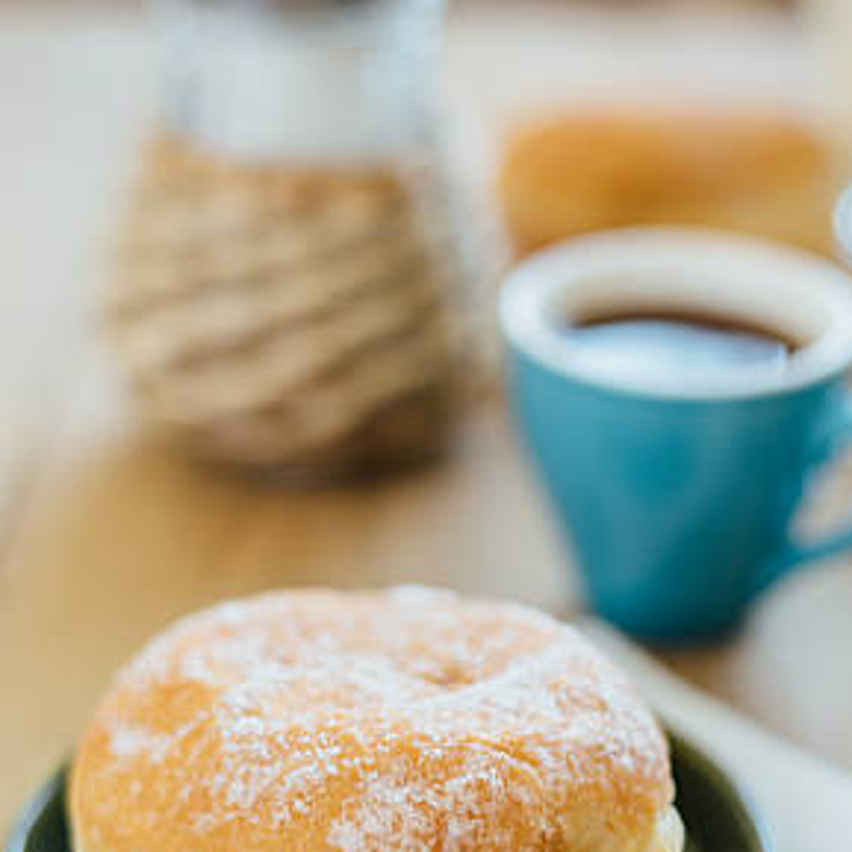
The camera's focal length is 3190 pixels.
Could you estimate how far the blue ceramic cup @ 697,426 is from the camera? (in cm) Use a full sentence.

From where the picture was taken, the blue ceramic cup @ 697,426 is about 57.9 centimetres away.

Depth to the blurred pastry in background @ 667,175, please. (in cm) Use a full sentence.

The estimated depth of the blurred pastry in background @ 667,175 from the camera is 71.2 centimetres.

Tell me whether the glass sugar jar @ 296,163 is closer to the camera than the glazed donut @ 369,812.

Nope

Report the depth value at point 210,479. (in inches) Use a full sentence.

The camera is separated from point 210,479 by 25.5 inches.

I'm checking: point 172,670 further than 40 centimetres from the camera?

Yep

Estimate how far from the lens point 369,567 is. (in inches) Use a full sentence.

The range from the camera to point 369,567 is 24.2 inches.

